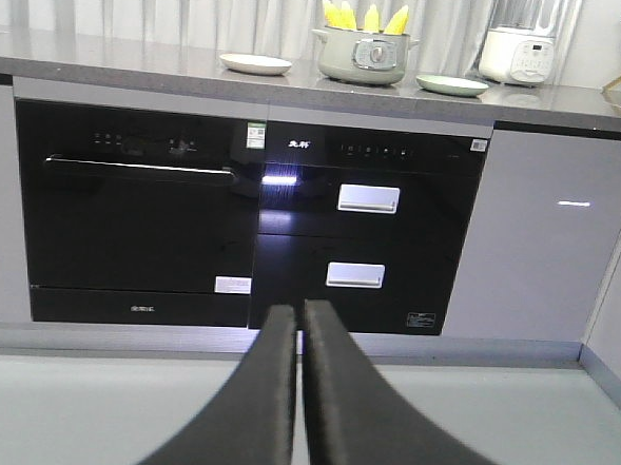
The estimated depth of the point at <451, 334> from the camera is 65.3 in.
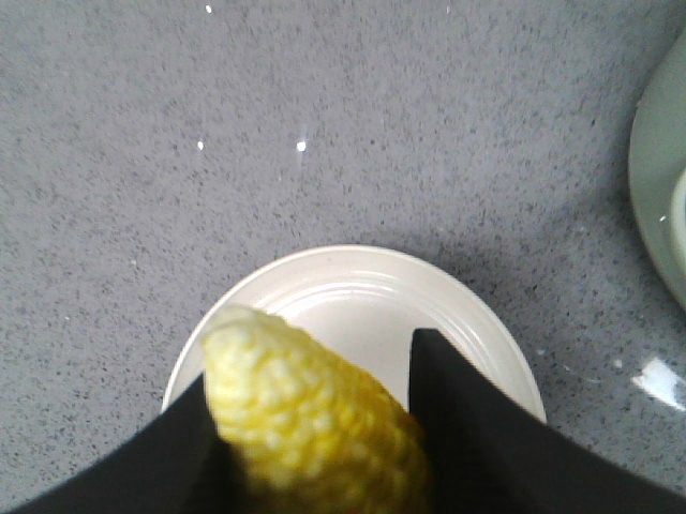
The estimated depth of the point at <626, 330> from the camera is 11.3 in.
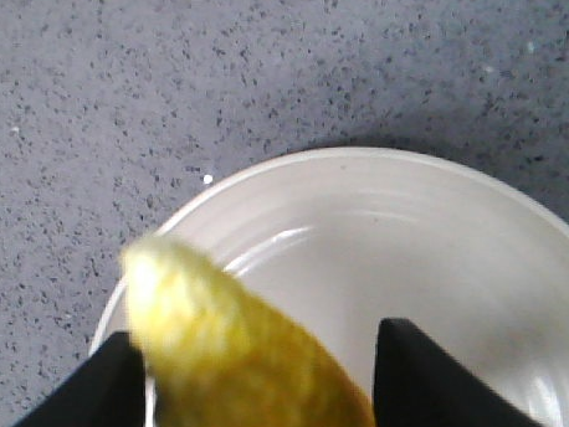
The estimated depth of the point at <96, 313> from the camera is 10.1 in.
